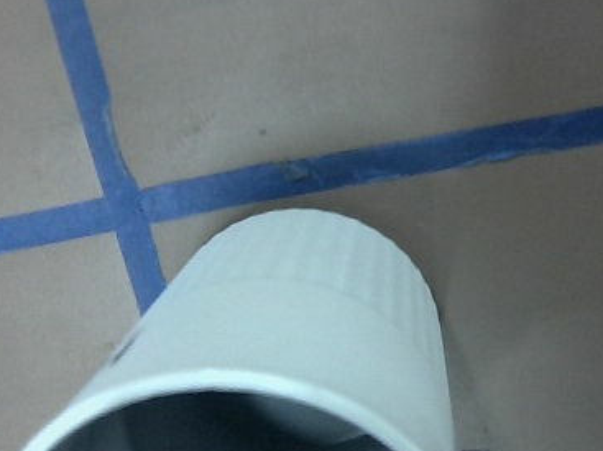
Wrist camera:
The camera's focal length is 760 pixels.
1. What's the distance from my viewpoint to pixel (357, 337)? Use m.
0.139 m.
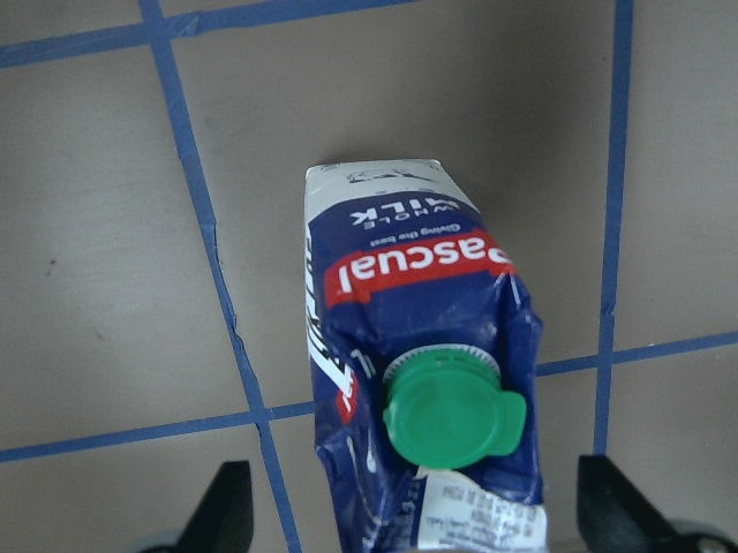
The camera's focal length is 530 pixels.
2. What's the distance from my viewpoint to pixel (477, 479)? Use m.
0.144 m.
